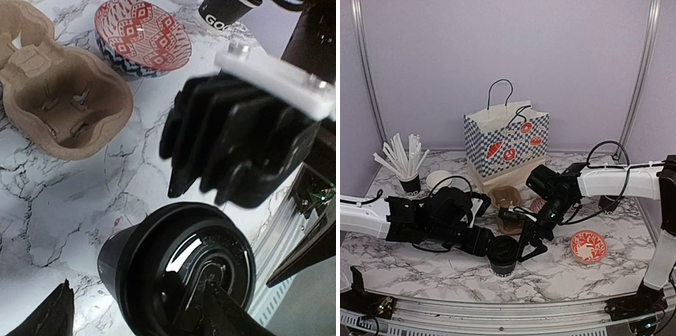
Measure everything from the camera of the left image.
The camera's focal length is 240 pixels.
Distance from the fingertips to the carrier seen at column 41, row 84: 8 inches.
